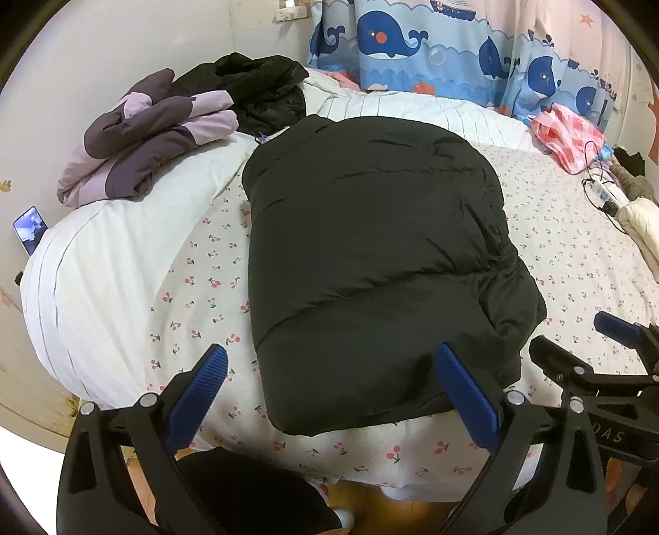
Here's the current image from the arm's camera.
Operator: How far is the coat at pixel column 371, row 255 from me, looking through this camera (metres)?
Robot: 0.152 m
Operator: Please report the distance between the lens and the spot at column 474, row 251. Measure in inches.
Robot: 6.6 in
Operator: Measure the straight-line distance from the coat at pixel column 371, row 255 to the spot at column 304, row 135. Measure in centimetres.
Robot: 21.7 cm
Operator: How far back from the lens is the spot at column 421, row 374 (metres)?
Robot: 0.120 m
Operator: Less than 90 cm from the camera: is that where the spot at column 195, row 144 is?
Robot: Yep
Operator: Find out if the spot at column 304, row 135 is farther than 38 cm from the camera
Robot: Nope
